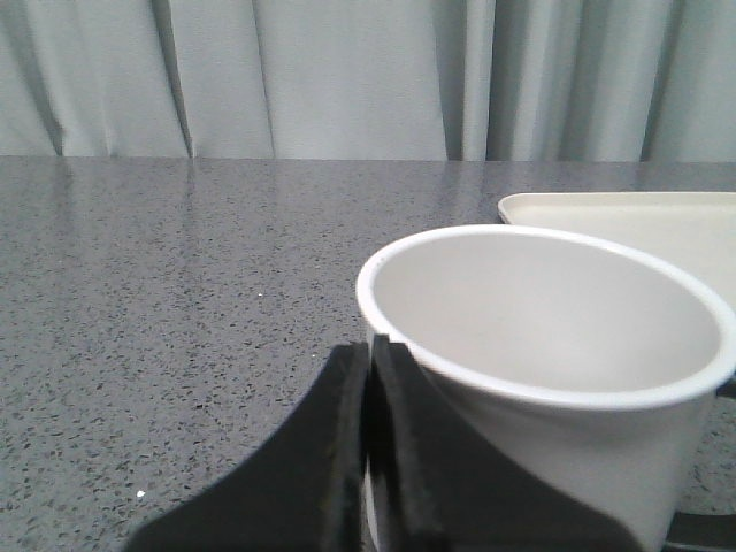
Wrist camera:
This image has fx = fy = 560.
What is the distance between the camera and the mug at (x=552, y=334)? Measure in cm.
It's about 18.9 cm away.
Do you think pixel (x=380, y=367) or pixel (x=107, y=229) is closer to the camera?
That would be pixel (x=380, y=367).
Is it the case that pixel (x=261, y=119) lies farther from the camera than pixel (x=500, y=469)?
Yes.
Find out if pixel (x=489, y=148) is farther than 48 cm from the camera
Yes.
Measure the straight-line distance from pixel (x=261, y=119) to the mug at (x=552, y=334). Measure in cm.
They're about 46.5 cm apart.
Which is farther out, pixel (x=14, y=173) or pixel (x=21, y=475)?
I think pixel (x=14, y=173).
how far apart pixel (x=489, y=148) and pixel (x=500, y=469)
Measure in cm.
Straight line: 58.3 cm.
